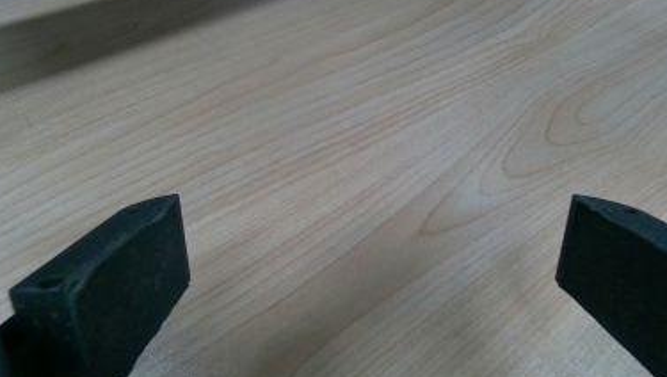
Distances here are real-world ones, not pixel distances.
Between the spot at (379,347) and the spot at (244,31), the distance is 25.9 cm.
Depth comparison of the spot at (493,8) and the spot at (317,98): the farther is the spot at (493,8).
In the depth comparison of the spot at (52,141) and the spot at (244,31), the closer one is the spot at (52,141).
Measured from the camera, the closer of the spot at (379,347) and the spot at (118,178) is the spot at (379,347).
